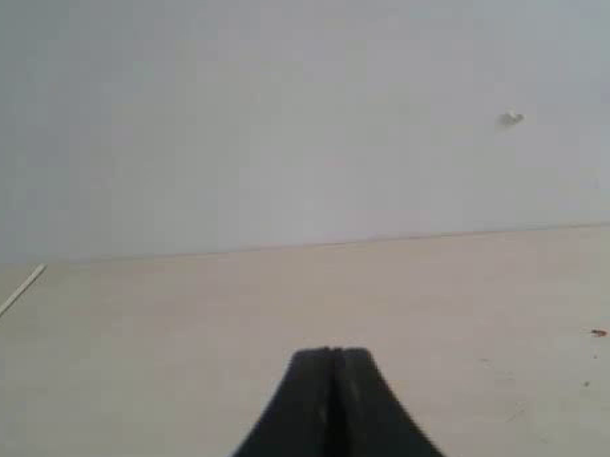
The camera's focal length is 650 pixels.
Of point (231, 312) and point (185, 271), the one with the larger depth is point (185, 271).
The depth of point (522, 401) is 44.0 centimeters.
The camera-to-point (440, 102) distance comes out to 62.3 centimeters.
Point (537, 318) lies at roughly 53.1 centimeters from the camera.
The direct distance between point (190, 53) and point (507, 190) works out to 34.1 centimeters.
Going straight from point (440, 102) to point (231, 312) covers 27.9 centimeters.
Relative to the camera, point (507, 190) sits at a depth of 66.6 centimeters.
